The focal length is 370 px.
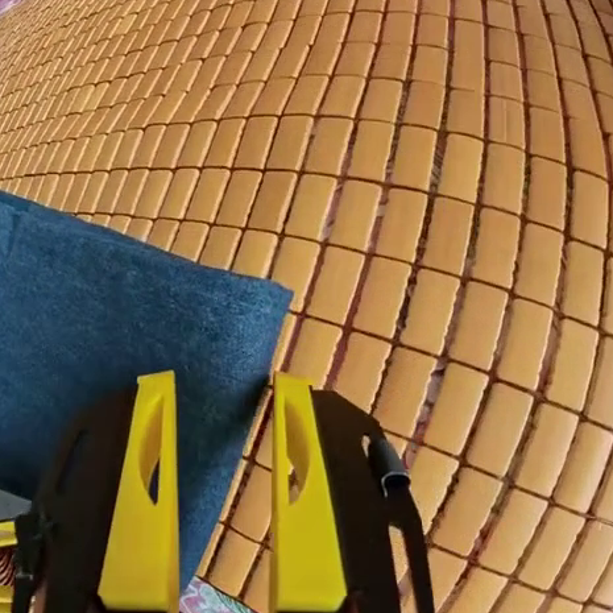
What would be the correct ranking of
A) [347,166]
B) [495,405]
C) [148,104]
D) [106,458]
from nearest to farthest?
1. [106,458]
2. [495,405]
3. [347,166]
4. [148,104]

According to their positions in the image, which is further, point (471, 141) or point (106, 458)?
point (471, 141)

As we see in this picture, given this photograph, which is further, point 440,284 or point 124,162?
point 124,162

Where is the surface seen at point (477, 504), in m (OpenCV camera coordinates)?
(0.079, 0.081, 0.140)

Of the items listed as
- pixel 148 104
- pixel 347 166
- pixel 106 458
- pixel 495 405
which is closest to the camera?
pixel 106 458

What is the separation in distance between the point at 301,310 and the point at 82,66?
380mm

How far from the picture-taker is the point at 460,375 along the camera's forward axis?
0.513 feet

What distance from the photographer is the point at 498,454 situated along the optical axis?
144 mm

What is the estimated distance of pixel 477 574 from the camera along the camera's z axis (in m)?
0.131

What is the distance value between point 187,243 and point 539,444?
0.206 m

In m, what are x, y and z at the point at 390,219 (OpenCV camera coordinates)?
(0.042, -0.043, 0.182)

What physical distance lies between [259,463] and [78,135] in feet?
1.029

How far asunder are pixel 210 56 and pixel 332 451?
0.972ft

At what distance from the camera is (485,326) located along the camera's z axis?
15.8 centimetres

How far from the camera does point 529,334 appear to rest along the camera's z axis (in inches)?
5.99

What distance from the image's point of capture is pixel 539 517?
131mm

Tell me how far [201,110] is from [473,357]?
22.8cm

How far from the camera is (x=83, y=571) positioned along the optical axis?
47mm

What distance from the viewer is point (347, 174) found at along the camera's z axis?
193mm

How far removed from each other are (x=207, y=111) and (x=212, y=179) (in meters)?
0.061

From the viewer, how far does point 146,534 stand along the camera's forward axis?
0.058 metres

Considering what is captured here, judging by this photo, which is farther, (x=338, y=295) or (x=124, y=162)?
(x=124, y=162)

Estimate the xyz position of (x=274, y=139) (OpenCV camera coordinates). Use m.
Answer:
(-0.015, -0.099, 0.212)
